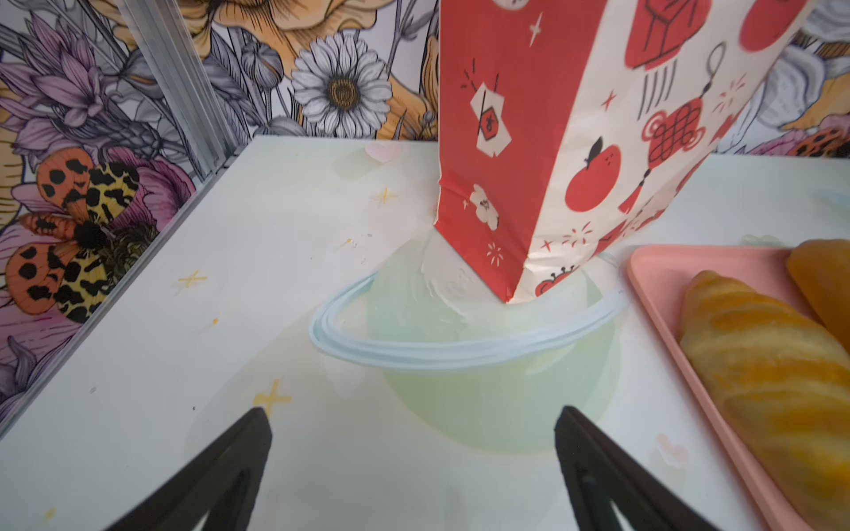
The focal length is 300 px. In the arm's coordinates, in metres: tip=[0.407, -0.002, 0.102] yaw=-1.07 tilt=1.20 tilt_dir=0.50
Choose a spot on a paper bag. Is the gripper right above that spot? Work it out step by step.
Paper bag: at (594, 94)
Where the gripper would land: (415, 474)
Offset right in the picture ≈ 0.080 m
Offset up in the picture ≈ 0.111 m
Picture right, in the arm's axes = (cos(yaw), sin(yaw)) = (cos(-1.07), sin(-1.07)) = (0.480, -0.877)
Picture up, in the arm's axes = (-sin(yaw), cos(yaw)) = (0.877, 0.480)
Move = offset right × picture right + offset up × picture up = 0.080 × (0.480, -0.877) + 0.111 × (0.877, 0.480) = (0.136, -0.017) m
Target = tip + move = (0.407, -0.002) + (0.136, -0.017) = (0.543, -0.019) m
Length of the move = √(0.136² + (-0.017)²) = 0.137 m
Lined up (within 0.02 m)? 0.137 ≥ 0.02, so no
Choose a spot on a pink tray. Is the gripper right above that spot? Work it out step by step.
Pink tray: at (662, 268)
Where the gripper would land: (415, 474)
Offset right in the picture ≈ 0.217 m
Offset up in the picture ≈ 0.140 m
Picture right, in the arm's axes = (cos(yaw), sin(yaw)) = (cos(-1.07), sin(-1.07)) = (0.480, -0.877)
Picture up, in the arm's axes = (-sin(yaw), cos(yaw)) = (0.877, 0.480)
Move = offset right × picture right + offset up × picture up = 0.217 × (0.480, -0.877) + 0.140 × (0.877, 0.480) = (0.227, -0.123) m
Target = tip + move = (0.407, -0.002) + (0.227, -0.123) = (0.634, -0.125) m
Length of the move = √(0.227² + (-0.123)²) = 0.258 m
Lined up (within 0.02 m)? 0.258 ≥ 0.02, so no
